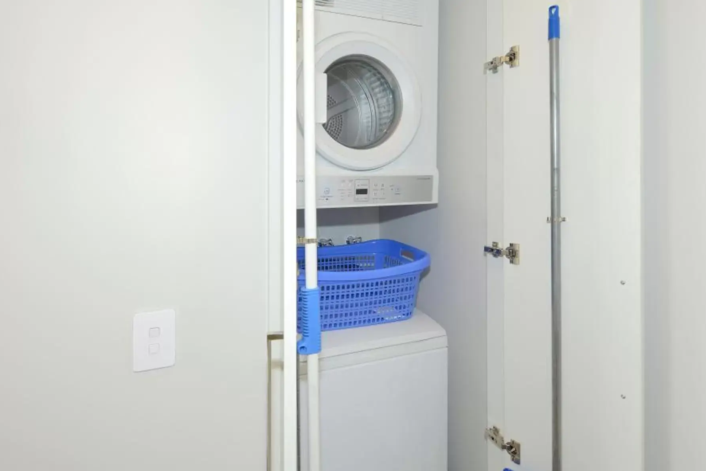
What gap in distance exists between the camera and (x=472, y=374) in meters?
1.76

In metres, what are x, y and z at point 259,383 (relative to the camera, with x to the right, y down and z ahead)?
(-0.24, 0.36, 1.15)

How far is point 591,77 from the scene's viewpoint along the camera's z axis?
3.80 feet

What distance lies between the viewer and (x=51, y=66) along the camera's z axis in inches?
35.2

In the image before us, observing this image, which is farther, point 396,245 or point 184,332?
point 396,245

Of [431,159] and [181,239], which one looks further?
[431,159]

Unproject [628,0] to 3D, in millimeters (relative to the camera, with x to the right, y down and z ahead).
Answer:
(697, -601, 1052)

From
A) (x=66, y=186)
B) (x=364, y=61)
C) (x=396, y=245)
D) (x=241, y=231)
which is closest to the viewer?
(x=66, y=186)

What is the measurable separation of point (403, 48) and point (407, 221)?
0.88m

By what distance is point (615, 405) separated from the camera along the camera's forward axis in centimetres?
117

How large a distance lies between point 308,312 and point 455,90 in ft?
3.92

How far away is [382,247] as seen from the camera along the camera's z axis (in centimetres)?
197

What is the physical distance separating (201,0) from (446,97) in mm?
1126

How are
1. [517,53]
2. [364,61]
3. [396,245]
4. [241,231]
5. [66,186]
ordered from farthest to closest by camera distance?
1. [396,245]
2. [364,61]
3. [517,53]
4. [241,231]
5. [66,186]

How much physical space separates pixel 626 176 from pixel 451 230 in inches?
31.4

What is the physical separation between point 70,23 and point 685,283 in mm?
1579

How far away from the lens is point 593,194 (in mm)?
1189

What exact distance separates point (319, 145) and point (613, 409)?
113 cm

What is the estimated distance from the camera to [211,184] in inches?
41.8

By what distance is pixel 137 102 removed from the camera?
3.20 feet

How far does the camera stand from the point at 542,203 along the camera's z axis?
1335mm

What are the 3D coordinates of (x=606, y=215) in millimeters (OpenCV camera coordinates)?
(675, -61, 1163)

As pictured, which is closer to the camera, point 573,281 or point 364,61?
point 573,281
